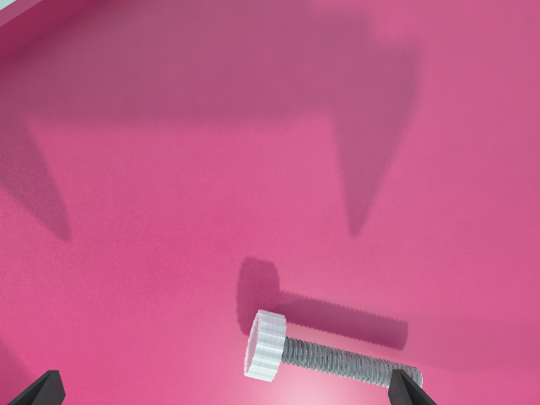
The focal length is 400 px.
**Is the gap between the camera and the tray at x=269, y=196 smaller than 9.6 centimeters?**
No.

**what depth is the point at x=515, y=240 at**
15.7 centimeters.

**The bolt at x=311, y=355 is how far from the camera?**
It's about 14.8 centimeters away.

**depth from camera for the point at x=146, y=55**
13.6 centimeters, roughly.

